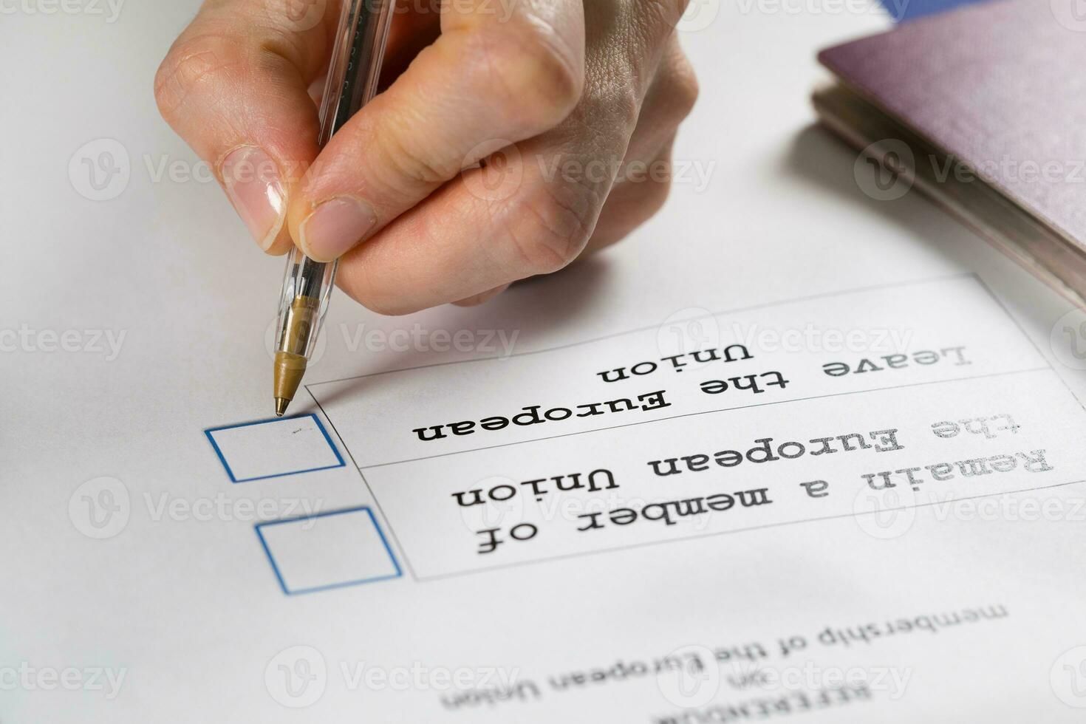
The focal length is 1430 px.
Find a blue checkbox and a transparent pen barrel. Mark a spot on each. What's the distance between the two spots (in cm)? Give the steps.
Blue checkbox: pixel (328, 550), depth ≈ 23.2 cm
Transparent pen barrel: pixel (303, 304), depth ≈ 25.5 cm
Offset in the image plane ≈ 4.2 cm
Depth offset = 25.5 - 23.2 = 2.3 cm
Straight-line distance = √(offset in the image plane² + depth offset²) = √(4.2² + 2.3²) = 4.8 cm
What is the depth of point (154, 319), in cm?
27.8
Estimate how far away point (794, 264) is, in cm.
29.2
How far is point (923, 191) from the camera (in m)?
0.311
